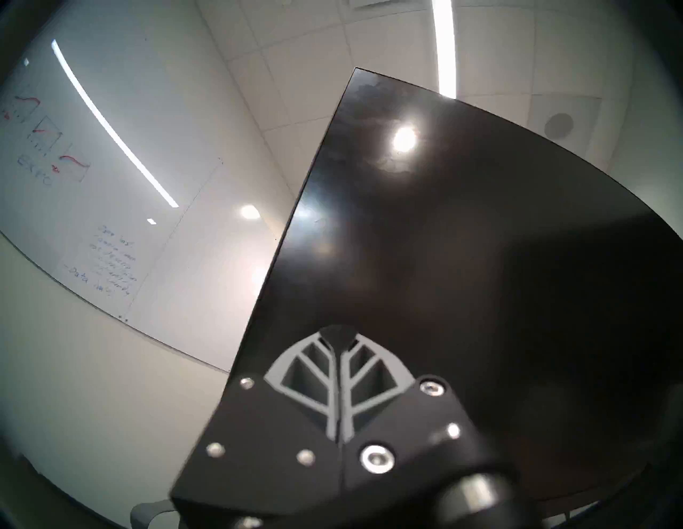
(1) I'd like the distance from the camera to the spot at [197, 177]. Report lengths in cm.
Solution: About 152.1 centimetres from the camera.
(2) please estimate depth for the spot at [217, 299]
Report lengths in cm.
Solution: Roughly 167.0 centimetres.
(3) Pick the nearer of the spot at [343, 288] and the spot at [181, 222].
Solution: Looks like the spot at [343, 288].
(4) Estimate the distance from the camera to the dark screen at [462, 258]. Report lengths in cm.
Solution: I'd say 16.9 centimetres.
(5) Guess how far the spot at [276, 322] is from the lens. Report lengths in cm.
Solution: It's 13.6 centimetres away.
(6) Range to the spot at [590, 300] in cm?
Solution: Close to 17.0 centimetres.
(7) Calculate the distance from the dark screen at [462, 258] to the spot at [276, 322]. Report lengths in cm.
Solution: Straight line: 12.5 centimetres.
